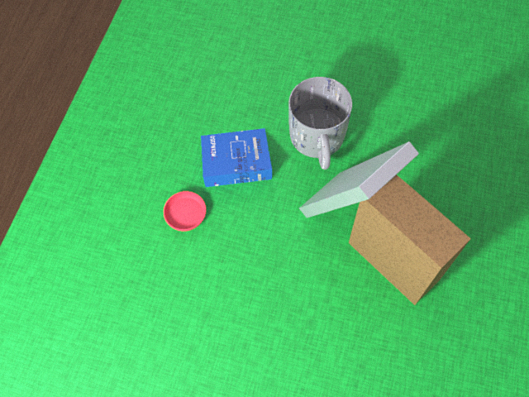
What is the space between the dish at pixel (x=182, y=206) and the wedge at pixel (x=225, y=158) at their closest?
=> roughly 18 mm
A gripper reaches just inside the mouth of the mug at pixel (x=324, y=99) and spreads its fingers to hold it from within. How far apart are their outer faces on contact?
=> roughly 74 mm
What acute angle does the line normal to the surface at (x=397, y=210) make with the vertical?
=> roughly 0°
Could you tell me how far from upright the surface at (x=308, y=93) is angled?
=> roughly 1°
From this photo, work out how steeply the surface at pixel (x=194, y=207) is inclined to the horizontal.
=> roughly 0°
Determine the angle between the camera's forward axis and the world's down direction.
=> roughly 25°
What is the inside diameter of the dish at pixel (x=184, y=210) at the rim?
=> roughly 49 mm
